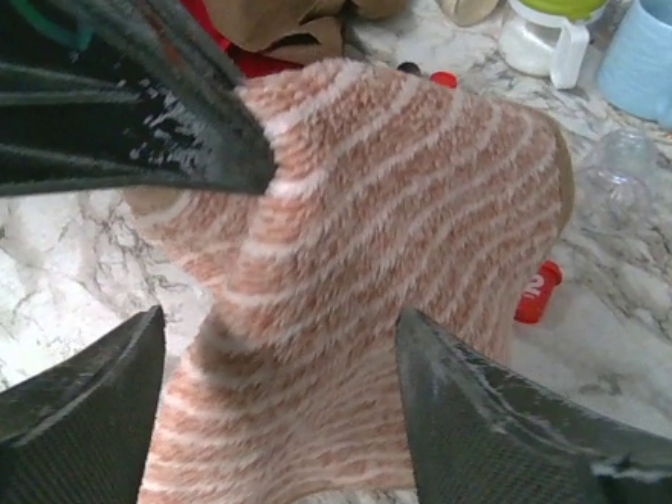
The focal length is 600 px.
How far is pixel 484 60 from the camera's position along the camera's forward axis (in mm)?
619

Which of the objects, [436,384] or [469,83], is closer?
[436,384]

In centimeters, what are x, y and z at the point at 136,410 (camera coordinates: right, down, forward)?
(-4.1, 3.3, 12.0)

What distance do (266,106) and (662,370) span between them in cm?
40.3

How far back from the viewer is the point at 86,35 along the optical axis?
0.324 feet

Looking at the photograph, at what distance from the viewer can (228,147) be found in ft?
0.385

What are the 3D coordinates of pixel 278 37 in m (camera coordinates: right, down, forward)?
(-0.058, -0.215, 0.598)

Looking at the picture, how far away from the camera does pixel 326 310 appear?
14.9 centimetres

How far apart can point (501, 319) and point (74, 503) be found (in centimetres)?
16.0

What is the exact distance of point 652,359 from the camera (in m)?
0.432

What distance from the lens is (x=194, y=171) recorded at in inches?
4.83

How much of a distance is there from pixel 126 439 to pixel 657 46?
538 mm

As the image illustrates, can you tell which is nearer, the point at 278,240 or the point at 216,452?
the point at 278,240

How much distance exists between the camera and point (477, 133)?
171mm

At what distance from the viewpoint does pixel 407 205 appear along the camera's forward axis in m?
0.154

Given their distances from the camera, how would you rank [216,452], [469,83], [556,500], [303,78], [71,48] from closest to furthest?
[556,500] < [71,48] < [303,78] < [216,452] < [469,83]

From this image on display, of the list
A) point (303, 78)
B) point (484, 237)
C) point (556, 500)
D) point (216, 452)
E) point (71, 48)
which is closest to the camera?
point (556, 500)

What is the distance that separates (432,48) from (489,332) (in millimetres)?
490

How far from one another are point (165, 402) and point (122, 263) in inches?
13.89

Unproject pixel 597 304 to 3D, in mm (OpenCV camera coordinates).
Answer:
(193, 39, 457)

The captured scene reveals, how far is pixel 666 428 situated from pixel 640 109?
28.6 centimetres

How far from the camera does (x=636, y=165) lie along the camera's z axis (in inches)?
19.69

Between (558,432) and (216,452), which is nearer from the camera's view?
(558,432)
